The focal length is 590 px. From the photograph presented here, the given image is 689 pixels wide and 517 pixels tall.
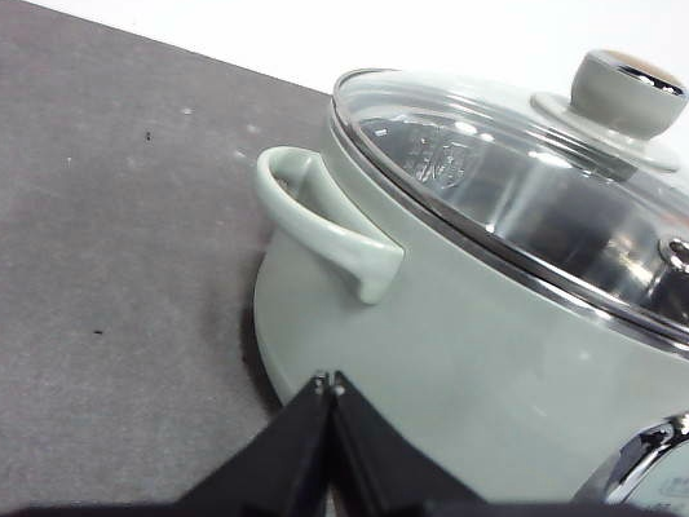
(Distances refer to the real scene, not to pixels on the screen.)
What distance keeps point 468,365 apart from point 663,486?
71mm

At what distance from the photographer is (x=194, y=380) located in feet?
0.896

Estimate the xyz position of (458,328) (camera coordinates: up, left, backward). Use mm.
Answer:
(-22, -36, -186)

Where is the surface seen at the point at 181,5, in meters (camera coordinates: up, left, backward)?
(0.296, 0.191, -0.694)

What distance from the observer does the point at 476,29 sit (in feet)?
2.502

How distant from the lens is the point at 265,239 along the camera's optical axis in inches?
15.75

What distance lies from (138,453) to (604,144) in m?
0.229

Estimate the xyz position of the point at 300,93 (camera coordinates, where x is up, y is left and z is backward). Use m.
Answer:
(0.202, 0.054, -0.722)

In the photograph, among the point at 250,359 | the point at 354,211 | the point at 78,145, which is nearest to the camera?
the point at 354,211

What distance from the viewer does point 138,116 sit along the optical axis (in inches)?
19.65

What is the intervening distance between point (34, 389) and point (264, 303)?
0.330 feet

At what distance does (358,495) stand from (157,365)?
0.682ft

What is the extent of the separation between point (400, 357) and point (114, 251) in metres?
0.204

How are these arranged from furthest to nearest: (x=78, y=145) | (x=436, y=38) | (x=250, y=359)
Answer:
(x=436, y=38), (x=78, y=145), (x=250, y=359)

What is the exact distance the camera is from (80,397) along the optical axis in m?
0.243

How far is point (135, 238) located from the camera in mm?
351

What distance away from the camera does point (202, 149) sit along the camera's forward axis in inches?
19.27

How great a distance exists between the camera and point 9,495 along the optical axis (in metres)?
0.200

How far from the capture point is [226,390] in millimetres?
275

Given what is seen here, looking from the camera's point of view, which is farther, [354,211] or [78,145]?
[78,145]

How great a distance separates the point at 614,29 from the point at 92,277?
755 millimetres

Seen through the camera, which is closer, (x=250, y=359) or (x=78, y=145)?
(x=250, y=359)

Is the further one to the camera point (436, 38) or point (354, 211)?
point (436, 38)
